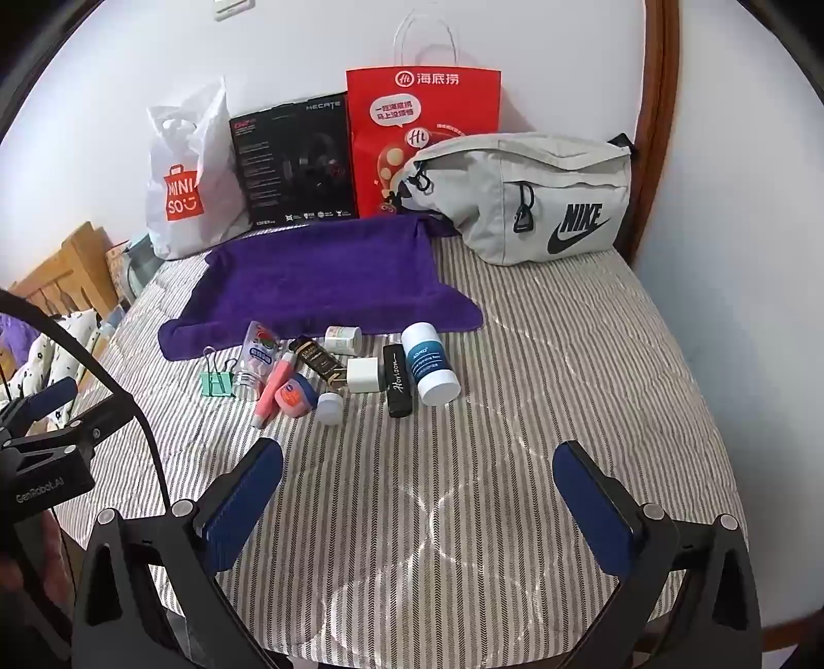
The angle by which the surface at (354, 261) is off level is 2°.
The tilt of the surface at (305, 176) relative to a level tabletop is 90°.
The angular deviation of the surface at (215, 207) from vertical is 11°.
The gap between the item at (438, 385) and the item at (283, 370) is 11.4cm.
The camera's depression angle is 46°.
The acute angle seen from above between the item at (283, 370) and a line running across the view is 76°.
